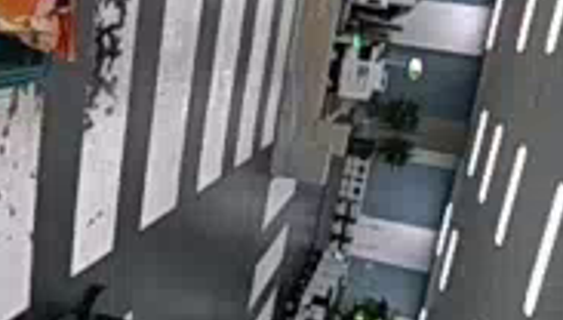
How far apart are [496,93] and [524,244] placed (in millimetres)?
4871

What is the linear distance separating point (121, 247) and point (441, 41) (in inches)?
481.89

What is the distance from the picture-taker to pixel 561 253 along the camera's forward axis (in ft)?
19.389

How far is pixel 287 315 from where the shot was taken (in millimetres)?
9660

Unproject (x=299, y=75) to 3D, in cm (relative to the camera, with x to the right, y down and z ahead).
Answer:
(16.3, -85.8, 698.1)

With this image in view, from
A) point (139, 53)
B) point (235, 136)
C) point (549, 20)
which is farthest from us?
point (549, 20)

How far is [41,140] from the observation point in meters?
2.227

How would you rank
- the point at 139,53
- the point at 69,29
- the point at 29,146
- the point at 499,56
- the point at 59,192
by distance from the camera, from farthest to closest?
1. the point at 499,56
2. the point at 139,53
3. the point at 59,192
4. the point at 29,146
5. the point at 69,29

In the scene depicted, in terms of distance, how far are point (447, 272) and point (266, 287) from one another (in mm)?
5145

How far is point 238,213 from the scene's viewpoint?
222.09 inches

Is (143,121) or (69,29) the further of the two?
(143,121)

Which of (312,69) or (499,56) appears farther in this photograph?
(499,56)

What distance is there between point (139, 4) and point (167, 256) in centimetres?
163.8

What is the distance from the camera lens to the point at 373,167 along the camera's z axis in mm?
15175

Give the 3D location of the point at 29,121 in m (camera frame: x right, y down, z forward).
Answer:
(-0.833, -0.129, 2.129)

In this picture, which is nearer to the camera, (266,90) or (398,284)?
(266,90)

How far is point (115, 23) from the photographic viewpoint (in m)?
2.650

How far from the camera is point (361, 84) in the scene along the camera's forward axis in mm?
9350

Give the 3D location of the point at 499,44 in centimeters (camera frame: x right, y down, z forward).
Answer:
(380.1, -202.2, 1254.9)

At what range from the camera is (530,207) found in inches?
291.28

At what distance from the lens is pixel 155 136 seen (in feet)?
10.913

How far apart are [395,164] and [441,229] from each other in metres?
1.752

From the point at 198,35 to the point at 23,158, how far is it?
1737 mm
